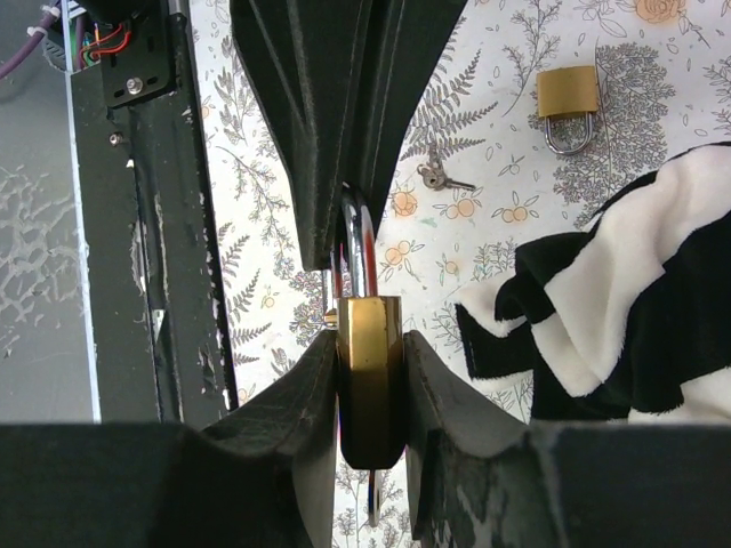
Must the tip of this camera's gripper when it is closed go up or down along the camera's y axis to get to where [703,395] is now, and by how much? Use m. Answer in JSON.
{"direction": "down", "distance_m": 0.037}

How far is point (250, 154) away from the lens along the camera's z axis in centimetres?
40.0

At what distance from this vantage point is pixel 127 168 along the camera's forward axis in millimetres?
430

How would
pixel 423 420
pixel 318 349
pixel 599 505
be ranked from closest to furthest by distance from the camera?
pixel 599 505
pixel 423 420
pixel 318 349

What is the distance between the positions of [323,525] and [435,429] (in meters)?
0.049

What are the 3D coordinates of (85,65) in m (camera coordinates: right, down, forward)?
(-0.260, -0.193, 0.461)

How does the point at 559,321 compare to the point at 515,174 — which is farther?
the point at 515,174

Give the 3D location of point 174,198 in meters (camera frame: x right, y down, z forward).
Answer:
(-0.160, -0.063, 0.415)

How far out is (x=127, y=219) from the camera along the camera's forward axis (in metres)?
0.423

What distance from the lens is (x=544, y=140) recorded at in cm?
33.3

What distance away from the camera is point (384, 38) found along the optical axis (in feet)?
0.352

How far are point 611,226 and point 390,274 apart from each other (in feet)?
0.494

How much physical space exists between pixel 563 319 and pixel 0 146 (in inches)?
20.83

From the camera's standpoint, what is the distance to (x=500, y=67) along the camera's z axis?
13.68 inches

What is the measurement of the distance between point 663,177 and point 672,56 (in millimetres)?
116

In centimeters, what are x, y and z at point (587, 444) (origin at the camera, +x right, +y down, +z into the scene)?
(1.5, 1.1, 3.3)

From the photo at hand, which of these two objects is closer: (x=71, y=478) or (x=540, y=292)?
(x=71, y=478)

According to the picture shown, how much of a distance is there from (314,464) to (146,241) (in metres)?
0.373

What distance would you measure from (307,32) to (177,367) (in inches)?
13.67

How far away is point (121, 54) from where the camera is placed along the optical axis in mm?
441

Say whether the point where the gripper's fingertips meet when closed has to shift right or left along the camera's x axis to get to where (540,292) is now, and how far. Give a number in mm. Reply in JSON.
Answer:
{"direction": "right", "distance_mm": 93}

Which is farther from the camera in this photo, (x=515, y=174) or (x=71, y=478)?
(x=515, y=174)

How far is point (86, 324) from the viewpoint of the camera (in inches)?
16.66

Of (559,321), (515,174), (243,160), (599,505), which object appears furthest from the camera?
(243,160)

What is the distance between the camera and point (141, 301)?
40.9 centimetres

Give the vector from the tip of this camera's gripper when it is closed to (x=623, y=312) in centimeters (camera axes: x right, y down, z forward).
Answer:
(12.1, -0.2, 8.3)

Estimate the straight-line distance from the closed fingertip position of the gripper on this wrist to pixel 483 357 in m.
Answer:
0.179
